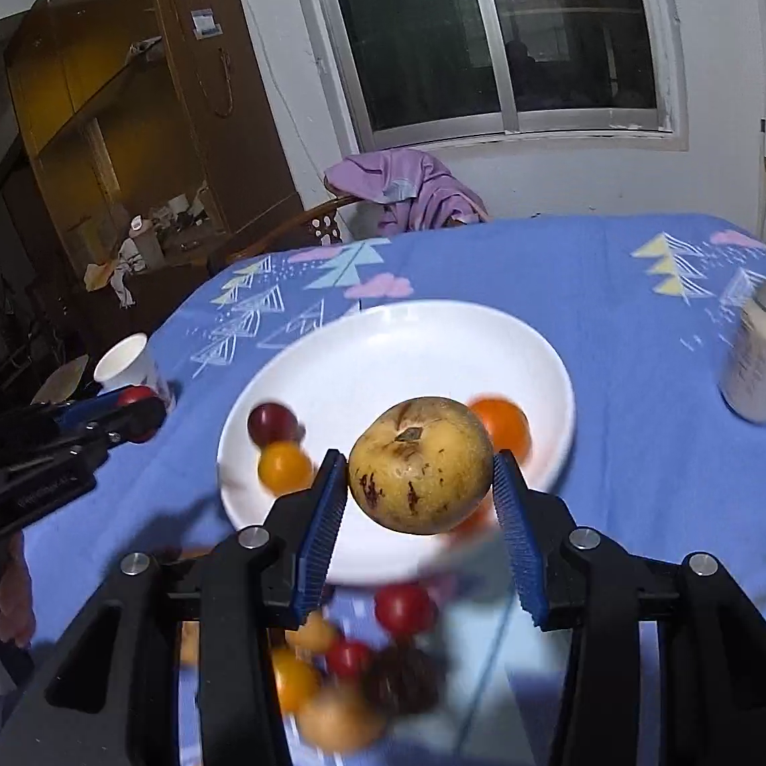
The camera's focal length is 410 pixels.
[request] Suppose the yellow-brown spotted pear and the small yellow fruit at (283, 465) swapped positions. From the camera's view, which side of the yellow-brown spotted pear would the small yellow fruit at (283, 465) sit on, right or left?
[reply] right
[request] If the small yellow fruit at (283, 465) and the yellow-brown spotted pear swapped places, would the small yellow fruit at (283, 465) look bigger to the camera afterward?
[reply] yes
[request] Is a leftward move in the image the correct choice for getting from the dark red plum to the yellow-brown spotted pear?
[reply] no
